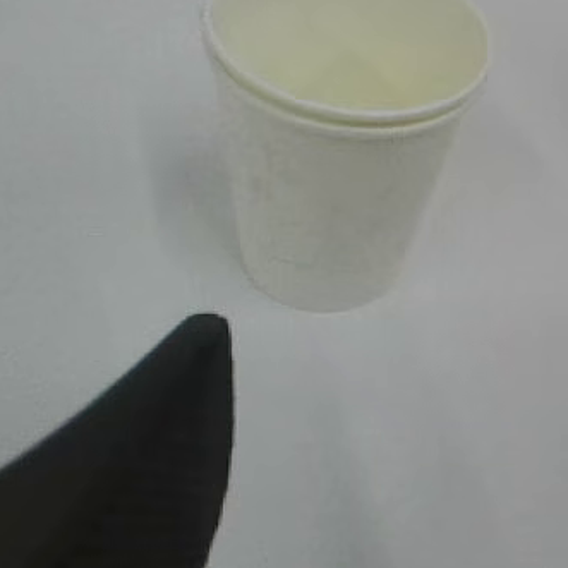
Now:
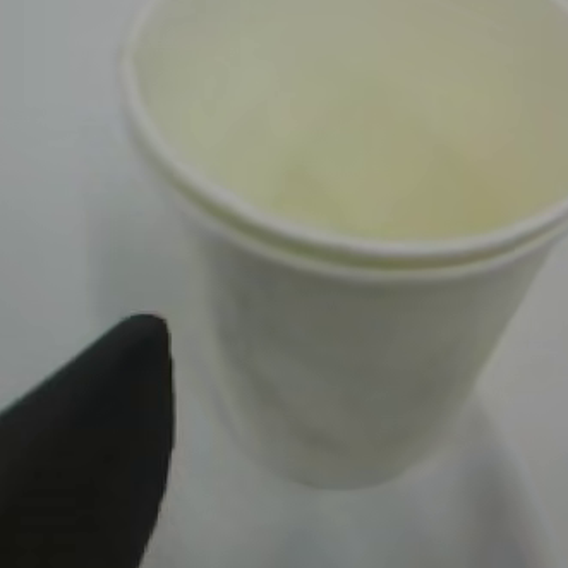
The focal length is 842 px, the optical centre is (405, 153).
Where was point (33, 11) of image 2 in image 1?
[102, 3]
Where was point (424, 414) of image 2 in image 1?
[373, 249]
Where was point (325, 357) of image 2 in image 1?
[314, 189]
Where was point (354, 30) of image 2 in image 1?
[338, 10]
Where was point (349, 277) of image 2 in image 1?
[329, 128]
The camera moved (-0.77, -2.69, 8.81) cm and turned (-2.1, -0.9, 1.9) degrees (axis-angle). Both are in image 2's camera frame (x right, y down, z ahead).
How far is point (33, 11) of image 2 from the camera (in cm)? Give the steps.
Same point in image 1: (102, 3)
Lens distortion: small
Without the rotation = (102, 3) rotated by (2.1, 0.9, -1.9) degrees = (109, -18)
Parallax in x = 109 − 33 = 76 px
Pixels from centre = 109 − 405 = -296 px
Depth = (focal length × move right − pixels from centre × move ahead) ÷ parallax = (842 × (-0.77) − (-296) × 8.81) ÷ 76 = (-648.34 − (-2607.76)) ÷ 76 = 1959.42 ÷ 76 = 25.8 cm
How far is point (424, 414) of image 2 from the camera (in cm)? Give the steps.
Same point in image 1: (373, 249)
Lens distortion: small
Without the rotation = (373, 249) rotated by (2.1, 0.9, -1.9) degrees = (389, 219)
Parallax in y = 219 − 414 = -195 px
Pixels from centre = 219 − 153 = 66 px
Depth = (focal length × move down − pixels from centre × move ahead) ÷ parallax = (842 × (-2.69) − 66 × 8.81) ÷ (-195) = (-2264.98 − 581.46) ÷ (-195) = -2846.44 ÷ (-195) = 14.6 cm
